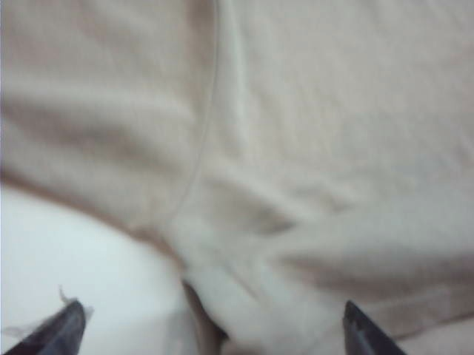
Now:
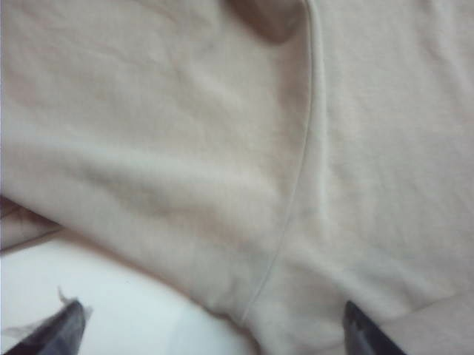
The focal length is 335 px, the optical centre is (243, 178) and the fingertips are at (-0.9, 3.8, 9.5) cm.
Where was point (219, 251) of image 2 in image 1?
[138, 174]
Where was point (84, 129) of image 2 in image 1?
out of view
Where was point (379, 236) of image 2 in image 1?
[302, 151]
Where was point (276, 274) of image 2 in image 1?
[193, 192]
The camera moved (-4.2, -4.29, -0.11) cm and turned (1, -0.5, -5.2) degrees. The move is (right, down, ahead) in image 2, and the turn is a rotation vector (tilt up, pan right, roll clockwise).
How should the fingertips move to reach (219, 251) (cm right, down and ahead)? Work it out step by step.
Same point in image 1: (138, 174)
Lens distortion: small
Without the rotation = (138, 174) rotated by (-1, 0.5, 5.2) degrees = (142, 171)
Parallax in y = 171 - 251 = -80 px
Pixels from centre = 171 - 178 = -7 px
Depth = (focal length * move down - pixels from centre * move ahead) / parallax = (335 * (-4.29) - (-7) * (-0.11)) / (-80) = (-1437.15 - 0.77) / (-80) = -1437.92 / (-80) = 18.0 cm
Right of the camera = (x - centre x) * depth / focal length = (219 - 243) * 18.0 / 335 = -1.3 cm
Down from the camera = (y - centre y) * depth / focal length = (251 - 178) * 18.0 / 335 = 3.9 cm
From the fingertips = (right, down, depth) - fingertips = (-1.3, 3.9, 18.0) - (-0.9, 3.8, 9.5) = (-0.4, 0.1, 8.5) cm
Between the fingers? no
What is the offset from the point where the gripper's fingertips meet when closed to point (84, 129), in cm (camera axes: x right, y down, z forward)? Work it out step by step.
Same point in image 1: out of view, so can't triangulate
Depth by eye ≈ 17.6 cm
Right of the camera = (x - centre x) * depth / focal length = (84 - 243) * 17.6 / 335 = -8.4 cm
Down from the camera = (y - centre y) * depth / focal length = (129 - 178) * 17.6 / 335 = -2.6 cm
From the fingertips = (right, down, depth) - fingertips = (-8.4, -2.6, 17.6) - (-0.9, 3.8, 9.5) = (-7.5, -6.4, 8.1) cm
Between the fingers? no
